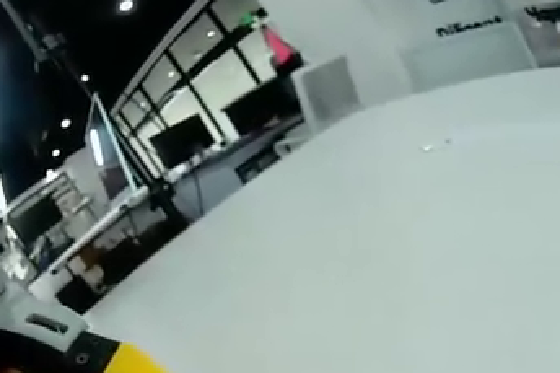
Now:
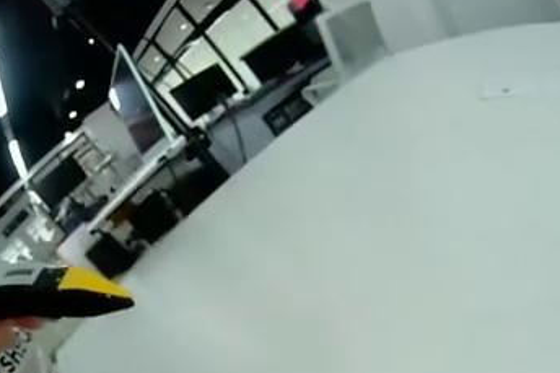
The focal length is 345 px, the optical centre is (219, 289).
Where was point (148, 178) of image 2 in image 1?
[110, 224]
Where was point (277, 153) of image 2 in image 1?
[237, 204]
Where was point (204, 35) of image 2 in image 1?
[189, 84]
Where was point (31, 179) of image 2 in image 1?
[10, 214]
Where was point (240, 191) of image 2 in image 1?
[197, 239]
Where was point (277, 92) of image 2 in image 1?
[252, 144]
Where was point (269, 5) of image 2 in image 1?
[253, 58]
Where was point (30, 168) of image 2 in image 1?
[9, 202]
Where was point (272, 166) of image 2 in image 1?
[230, 216]
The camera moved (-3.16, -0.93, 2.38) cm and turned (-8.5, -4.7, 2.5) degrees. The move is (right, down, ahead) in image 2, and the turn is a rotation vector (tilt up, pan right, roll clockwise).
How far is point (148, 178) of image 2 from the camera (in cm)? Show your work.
In image 1: (110, 224)
Lens distortion: too large to triangulate
Estimated depth: about 61.3 cm
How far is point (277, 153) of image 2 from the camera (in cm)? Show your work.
In image 1: (237, 204)
Lens distortion: too large to triangulate
Estimated depth: about 57.4 cm
